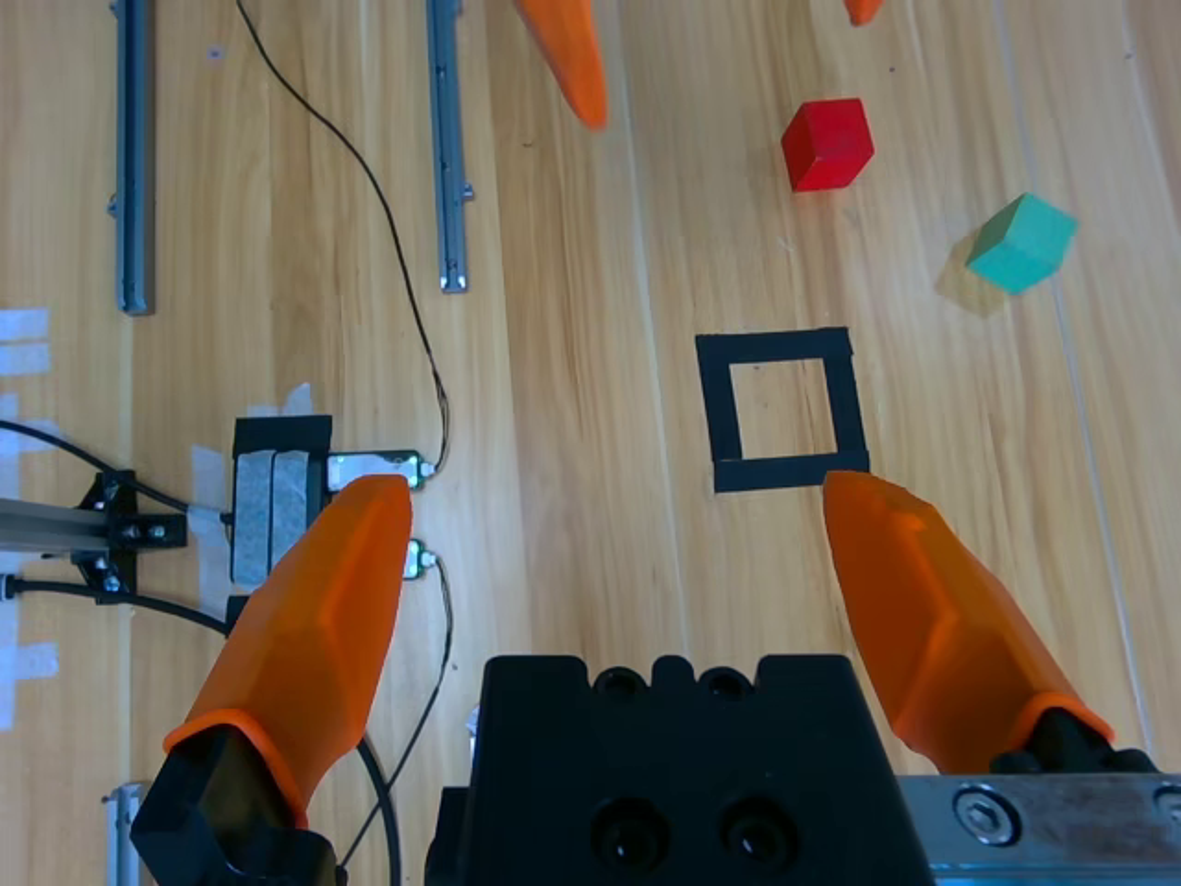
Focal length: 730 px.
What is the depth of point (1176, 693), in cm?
45.6
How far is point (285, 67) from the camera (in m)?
0.47
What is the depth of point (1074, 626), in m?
0.46
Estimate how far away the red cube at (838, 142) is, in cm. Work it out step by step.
Real span ≈ 5.7 cm
Edges: (783, 151), (872, 138)
Apparent span = √((872 − 783)² + (151 − 138)²) = 90 px
Depth = focal length × real span ÷ apparent span = 730 × 5.7 ÷ 90 = 46.2 cm
